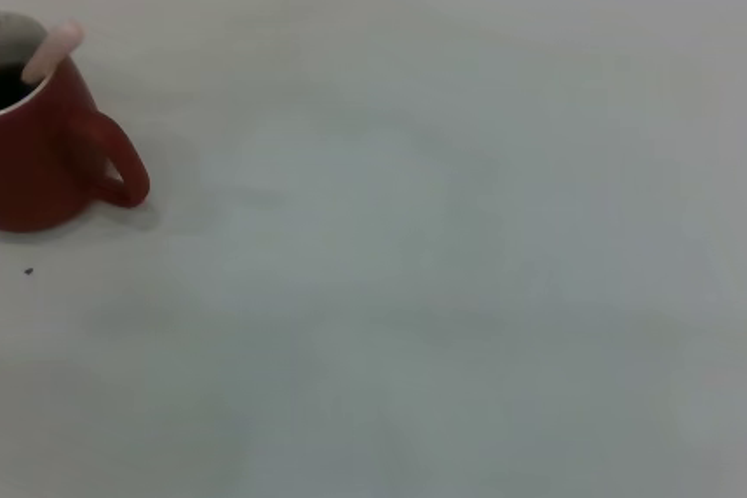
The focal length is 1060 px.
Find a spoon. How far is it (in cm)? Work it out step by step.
Pixel: (63, 39)
Endpoints: (22, 80), (78, 24)
Size in pixels = √((78 − 22)² + (80 − 24)²) = 79 px
Real size ≈ 3.6 cm
Distance = focal length × real size / size in pixels = 1060 × 3.6 / 79 = 48.3 cm
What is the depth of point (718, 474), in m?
0.459
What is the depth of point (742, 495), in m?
0.454
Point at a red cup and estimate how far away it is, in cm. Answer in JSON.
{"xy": [21, 168], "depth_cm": 48.4}
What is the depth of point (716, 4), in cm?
59.8
